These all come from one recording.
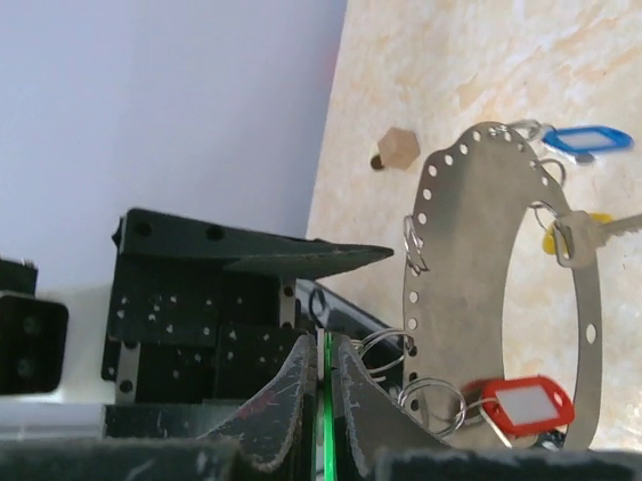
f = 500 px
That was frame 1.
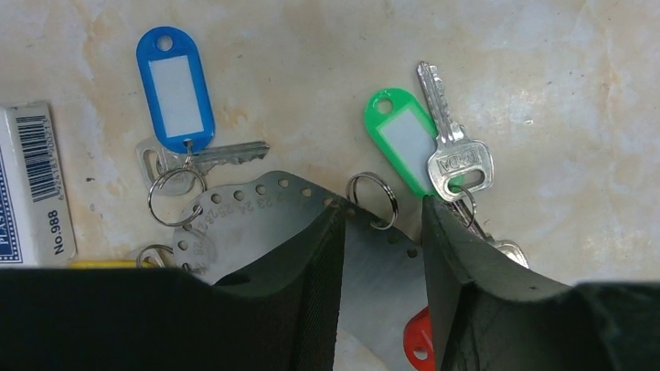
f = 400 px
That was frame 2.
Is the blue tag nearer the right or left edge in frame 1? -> Right
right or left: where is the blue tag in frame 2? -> Left
